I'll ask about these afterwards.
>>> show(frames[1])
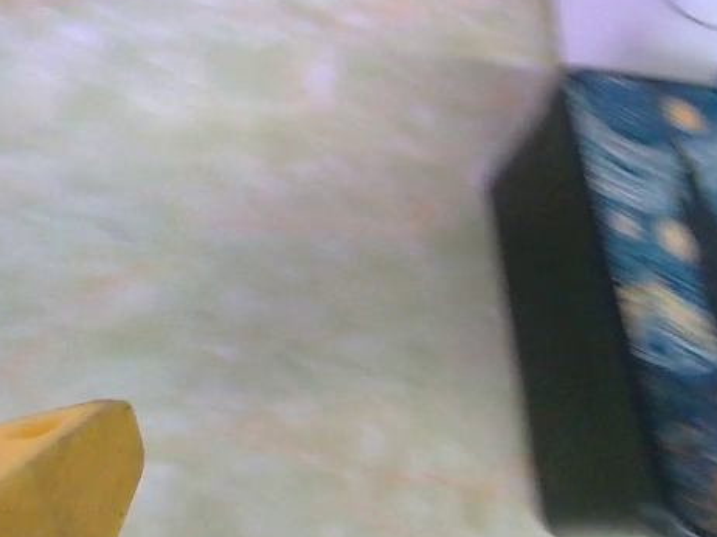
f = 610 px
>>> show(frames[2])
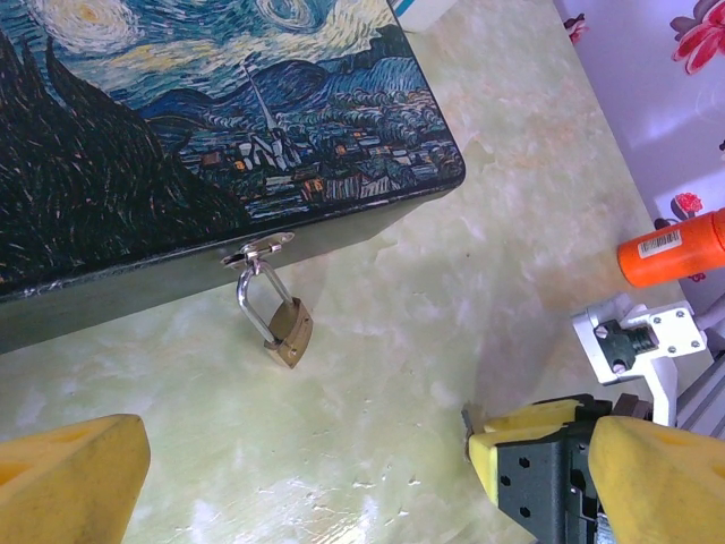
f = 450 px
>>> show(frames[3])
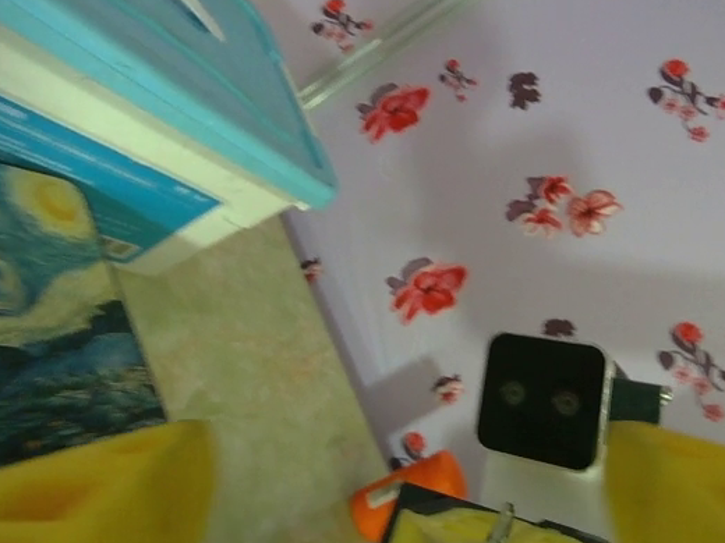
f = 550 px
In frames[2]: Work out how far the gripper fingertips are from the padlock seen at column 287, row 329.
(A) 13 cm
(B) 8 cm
A
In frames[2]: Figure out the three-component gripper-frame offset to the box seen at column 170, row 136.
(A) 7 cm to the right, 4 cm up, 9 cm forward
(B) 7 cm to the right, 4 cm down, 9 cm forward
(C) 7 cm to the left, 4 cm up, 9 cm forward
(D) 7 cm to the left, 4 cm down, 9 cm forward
C
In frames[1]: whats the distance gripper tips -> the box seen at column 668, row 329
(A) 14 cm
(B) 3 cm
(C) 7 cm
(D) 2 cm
A
